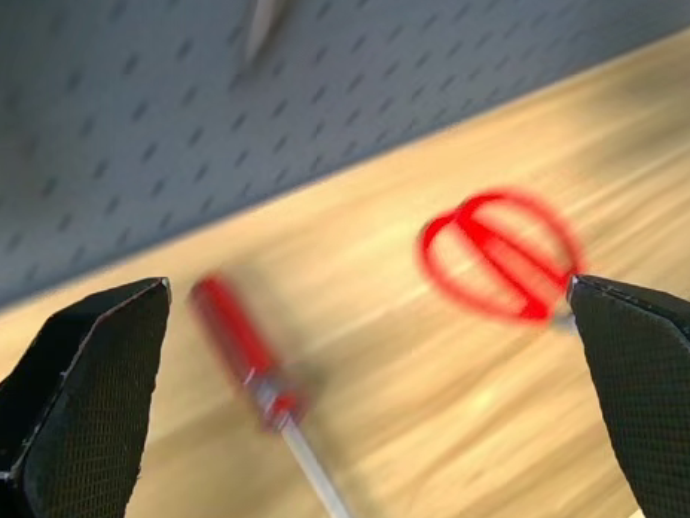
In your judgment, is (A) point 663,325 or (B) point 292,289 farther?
(B) point 292,289

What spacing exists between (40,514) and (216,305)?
0.746 ft

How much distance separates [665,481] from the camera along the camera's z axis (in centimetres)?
7.9

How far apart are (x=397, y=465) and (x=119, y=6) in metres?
0.217

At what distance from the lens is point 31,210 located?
0.889ft

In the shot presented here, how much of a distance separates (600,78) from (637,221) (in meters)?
0.148

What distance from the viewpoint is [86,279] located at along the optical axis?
30.5 cm

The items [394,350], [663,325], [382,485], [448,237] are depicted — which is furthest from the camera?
[448,237]

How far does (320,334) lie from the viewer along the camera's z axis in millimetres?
295

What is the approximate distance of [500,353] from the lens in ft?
0.970

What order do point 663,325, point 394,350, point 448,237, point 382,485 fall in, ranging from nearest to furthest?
1. point 663,325
2. point 382,485
3. point 394,350
4. point 448,237

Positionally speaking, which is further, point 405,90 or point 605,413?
point 405,90

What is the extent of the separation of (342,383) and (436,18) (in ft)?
0.675

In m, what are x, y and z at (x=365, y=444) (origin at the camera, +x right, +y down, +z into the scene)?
(0.009, 0.082, 0.262)

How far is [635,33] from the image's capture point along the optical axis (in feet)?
1.512

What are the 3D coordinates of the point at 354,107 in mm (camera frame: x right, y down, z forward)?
(5, -89, 346)

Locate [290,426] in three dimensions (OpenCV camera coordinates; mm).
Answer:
(-24, 75, 263)

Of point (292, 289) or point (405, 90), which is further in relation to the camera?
point (405, 90)

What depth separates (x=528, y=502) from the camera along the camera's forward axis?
25.2cm

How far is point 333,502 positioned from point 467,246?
0.160 metres

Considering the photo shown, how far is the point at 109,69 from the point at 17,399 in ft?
0.662

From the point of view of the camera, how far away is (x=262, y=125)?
316 millimetres

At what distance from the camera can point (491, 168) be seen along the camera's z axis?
37.9 centimetres
